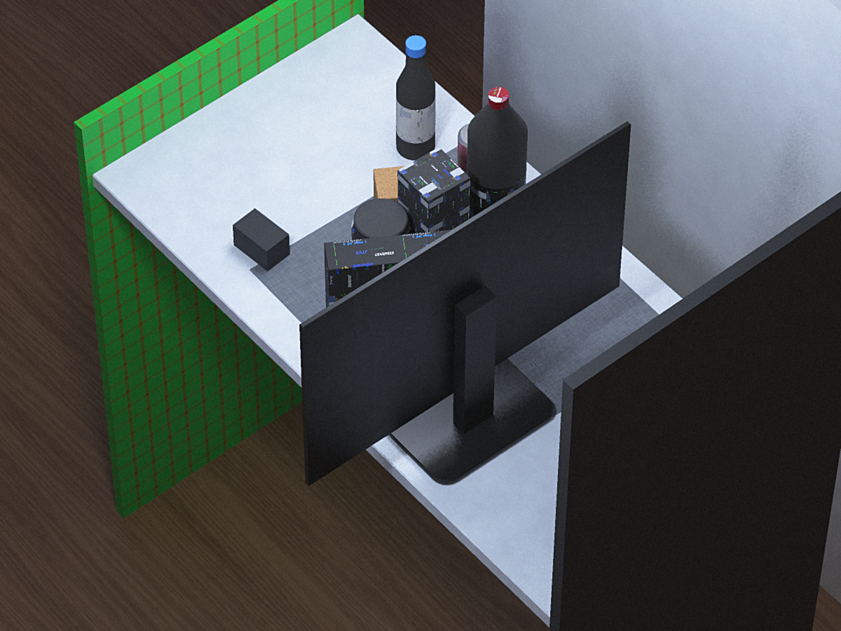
In this picture, how far from the camera is point (646,431)? Answer: 15 feet.
What is the distance between the camera and the monitor at (465,324)? Answer: 16 feet.
Say the depth of the block at (261,239). Answer: 17 feet.
Which is nearer in depth, point (596,224) or point (290,388)? Answer: Point (596,224).
